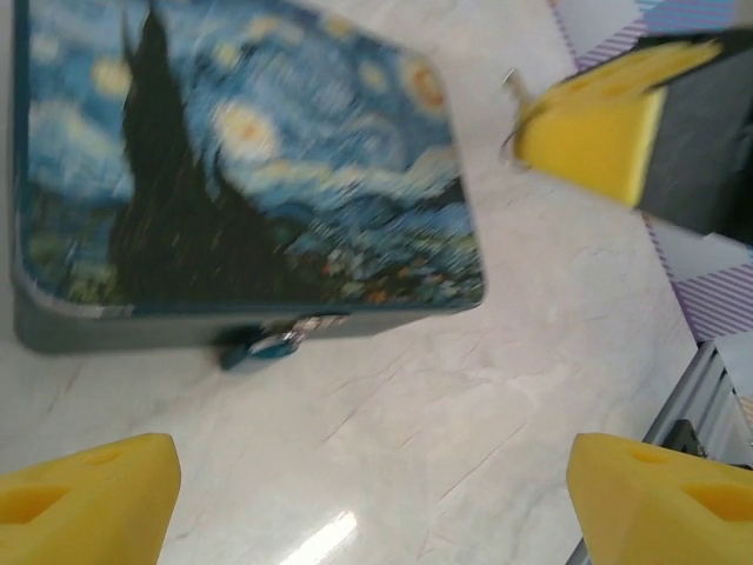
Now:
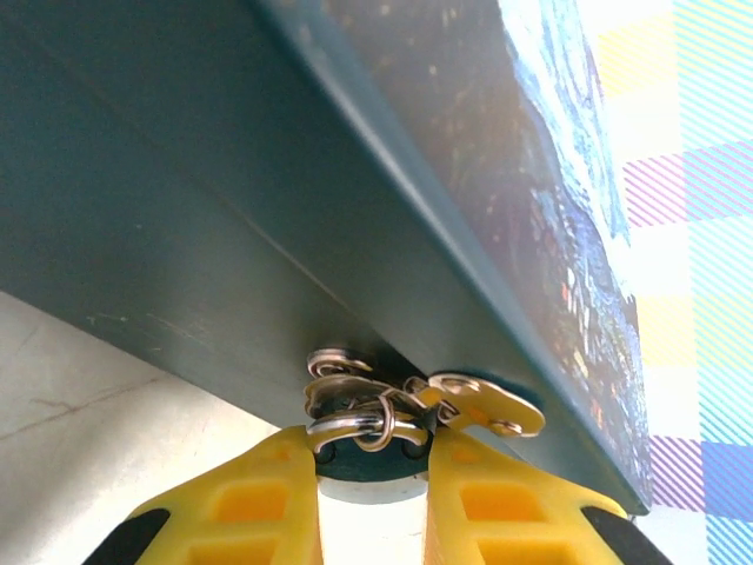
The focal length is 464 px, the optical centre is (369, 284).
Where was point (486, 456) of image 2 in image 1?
moved
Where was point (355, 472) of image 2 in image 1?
on the gripper
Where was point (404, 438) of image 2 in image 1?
moved
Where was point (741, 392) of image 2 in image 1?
out of view
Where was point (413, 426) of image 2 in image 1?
moved
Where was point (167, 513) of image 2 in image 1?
on the gripper
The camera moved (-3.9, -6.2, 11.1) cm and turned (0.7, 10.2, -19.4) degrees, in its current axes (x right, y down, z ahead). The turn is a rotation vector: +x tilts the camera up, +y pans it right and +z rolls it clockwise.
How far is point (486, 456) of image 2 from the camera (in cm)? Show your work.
Match in image 1: it moved, so can't triangulate
Estimated depth ≈ 7.9 cm
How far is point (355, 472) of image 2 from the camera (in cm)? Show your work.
Match in image 1: it moves with the camera, so can't triangulate
Estimated depth ≈ 8.2 cm
